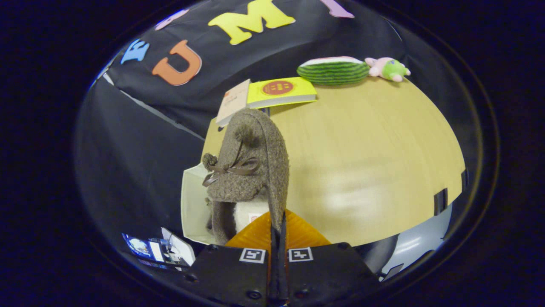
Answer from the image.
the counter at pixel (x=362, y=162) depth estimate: 33.1 cm.
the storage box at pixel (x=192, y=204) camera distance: 39.0 cm.
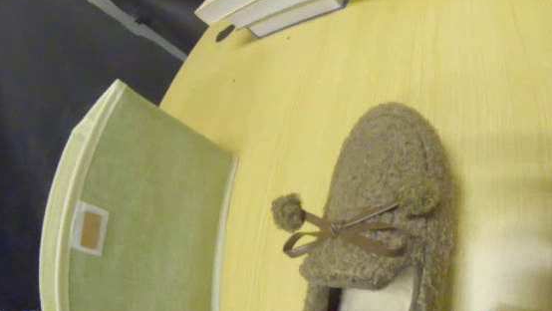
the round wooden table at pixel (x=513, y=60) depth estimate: 21.5 cm.
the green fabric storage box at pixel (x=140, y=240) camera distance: 27.2 cm.
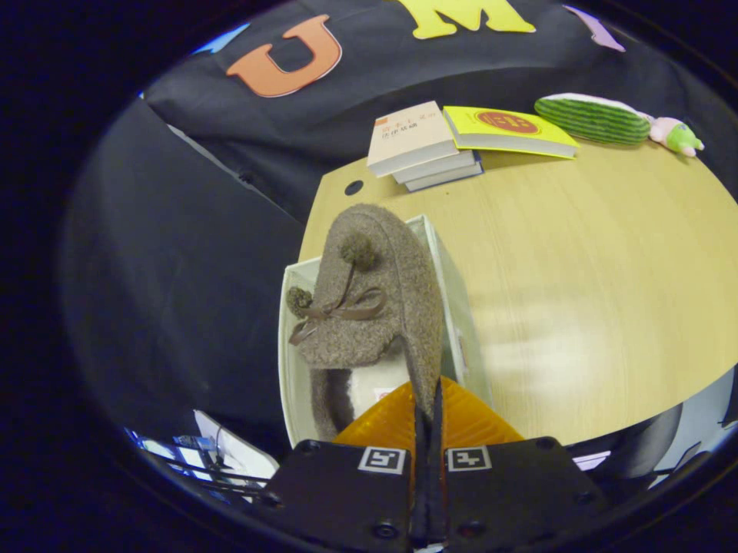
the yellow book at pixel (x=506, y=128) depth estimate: 34.8 cm.
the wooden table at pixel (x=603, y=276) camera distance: 24.2 cm.
